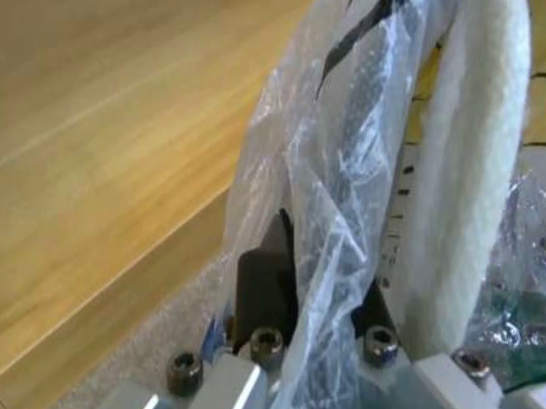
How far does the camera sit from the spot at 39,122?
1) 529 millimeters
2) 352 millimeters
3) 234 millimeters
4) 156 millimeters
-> 2) 352 millimeters
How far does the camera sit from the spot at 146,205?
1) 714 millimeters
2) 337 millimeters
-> 2) 337 millimeters
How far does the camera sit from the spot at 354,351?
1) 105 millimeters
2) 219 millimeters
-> 1) 105 millimeters
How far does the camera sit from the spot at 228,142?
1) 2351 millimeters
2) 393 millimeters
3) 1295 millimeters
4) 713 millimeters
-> 2) 393 millimeters
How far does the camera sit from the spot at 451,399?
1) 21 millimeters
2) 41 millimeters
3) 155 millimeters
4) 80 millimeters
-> 4) 80 millimeters
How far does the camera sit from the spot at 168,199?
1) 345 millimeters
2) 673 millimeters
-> 1) 345 millimeters
